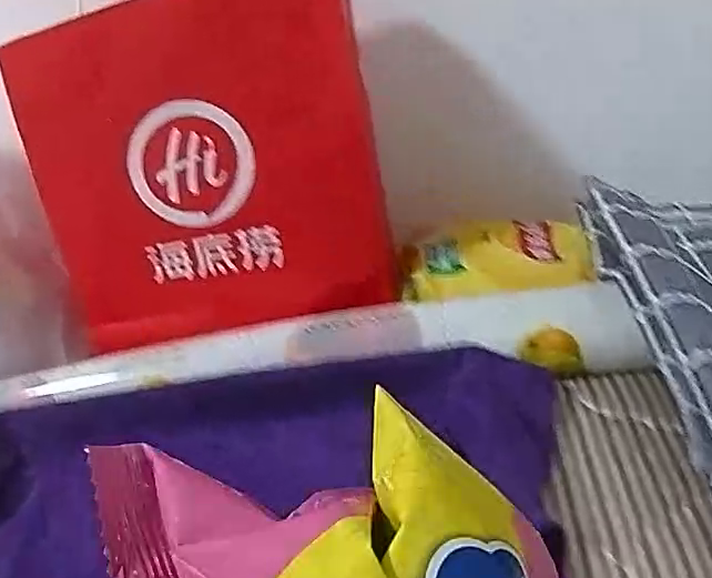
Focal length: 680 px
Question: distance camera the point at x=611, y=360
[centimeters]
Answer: approx. 40.0 cm

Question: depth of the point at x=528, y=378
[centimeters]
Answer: approx. 37.2 cm

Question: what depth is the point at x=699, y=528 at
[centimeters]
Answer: approx. 28.5 cm

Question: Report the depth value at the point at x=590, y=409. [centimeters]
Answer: approx. 38.4 cm

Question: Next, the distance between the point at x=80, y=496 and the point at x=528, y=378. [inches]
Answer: approx. 10.8 in

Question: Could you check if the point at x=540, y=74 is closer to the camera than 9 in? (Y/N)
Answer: N

